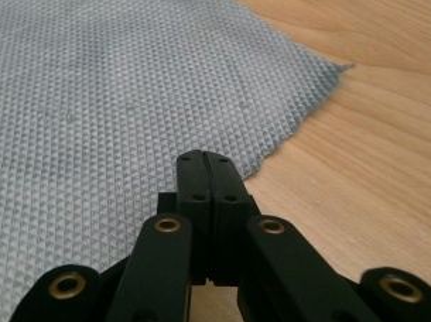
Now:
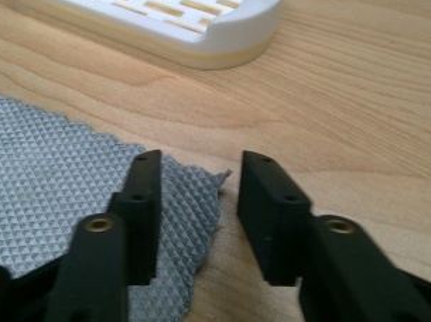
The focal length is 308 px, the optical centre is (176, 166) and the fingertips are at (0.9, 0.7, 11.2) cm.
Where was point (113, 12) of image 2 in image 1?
out of view
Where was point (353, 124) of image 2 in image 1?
[416, 44]
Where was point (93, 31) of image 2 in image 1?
out of view
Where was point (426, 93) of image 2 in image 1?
out of view
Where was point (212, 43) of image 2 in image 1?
out of view
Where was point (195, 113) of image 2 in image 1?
[289, 16]
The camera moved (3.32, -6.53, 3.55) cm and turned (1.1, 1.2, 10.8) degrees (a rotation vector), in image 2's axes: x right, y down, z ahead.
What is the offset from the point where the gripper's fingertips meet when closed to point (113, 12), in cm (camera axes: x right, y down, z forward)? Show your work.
In image 1: out of view, so can't triangulate
Depth ≈ 14.6 cm
Right of the camera = (x - centre x) * depth / focal length = (113 - 176) * 14.6 / 308 = -3.0 cm
Down from the camera = (y - centre y) * depth / focal length = (12 - 166) * 14.6 / 308 = -7.3 cm
Offset = (right, down, depth) - fingertips = (-3.0, -7.3, 14.6) - (0.9, 0.7, 11.2) = (-3.9, -8.0, 3.4) cm
Would closing now pinch that exact spot? no
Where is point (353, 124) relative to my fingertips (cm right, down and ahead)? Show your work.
In image 1: (416, 44)
Lens distortion: small
Without the rotation = (416, 44) rotated by (-1.1, -1.2, -10.8) degrees = (378, 11)
Disparity in y = 11 - 124 = -113 px
Pixels from centre = 11 - 166 = -155 px
Depth = (focal length * move down - pixels from centre * move ahead) / disparity = (308 * (-6.53) - (-155) * 3.55) / (-113) = (-2011.24 - (-550.25)) / (-113) = -1460.99 / (-113) = 12.9 cm
Right of the camera = (x - centre x) * depth / focal length = (353 - 176) * 12.9 / 308 = 7.4 cm
Down from the camera = (y - centre y) * depth / focal length = (124 - 166) * 12.9 / 308 = -1.8 cm
Offset = (right, down, depth) - fingertips = (7.4, -1.8, 12.9) - (0.9, 0.7, 11.2) = (6.5, -2.5, 1.7) cm
Would closing now pinch that exact spot? no
